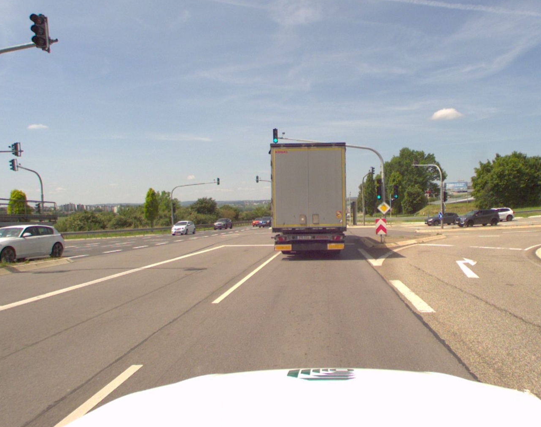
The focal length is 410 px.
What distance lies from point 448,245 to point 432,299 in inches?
522

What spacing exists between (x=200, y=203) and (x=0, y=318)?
230 feet

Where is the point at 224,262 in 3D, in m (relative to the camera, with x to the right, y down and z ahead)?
(-1.44, 1.61, 13.90)

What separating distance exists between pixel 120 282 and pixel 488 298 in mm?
8050

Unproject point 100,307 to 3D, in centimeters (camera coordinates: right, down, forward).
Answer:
(-282, 157, 728)

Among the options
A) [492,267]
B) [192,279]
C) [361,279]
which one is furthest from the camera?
[492,267]

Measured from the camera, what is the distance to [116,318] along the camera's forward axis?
6.50 meters

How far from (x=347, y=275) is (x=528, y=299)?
13.7 feet

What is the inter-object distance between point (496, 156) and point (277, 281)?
7110cm

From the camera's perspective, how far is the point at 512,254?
1490 centimetres

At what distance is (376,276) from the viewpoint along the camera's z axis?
9.66m

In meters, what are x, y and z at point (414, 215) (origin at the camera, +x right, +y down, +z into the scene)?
(25.06, 0.32, 68.14)

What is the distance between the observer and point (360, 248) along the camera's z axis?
725 inches

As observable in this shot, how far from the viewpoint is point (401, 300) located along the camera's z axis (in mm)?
6985

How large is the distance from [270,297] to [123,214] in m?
61.8

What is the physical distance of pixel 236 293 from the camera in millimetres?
8121

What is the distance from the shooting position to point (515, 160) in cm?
6086

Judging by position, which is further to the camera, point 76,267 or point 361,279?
point 76,267

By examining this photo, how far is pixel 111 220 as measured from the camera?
214ft

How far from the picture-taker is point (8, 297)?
28.0ft

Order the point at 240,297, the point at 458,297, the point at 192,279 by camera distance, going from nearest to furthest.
1. the point at 458,297
2. the point at 240,297
3. the point at 192,279

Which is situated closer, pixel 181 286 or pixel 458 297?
pixel 458 297

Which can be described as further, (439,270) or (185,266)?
(185,266)
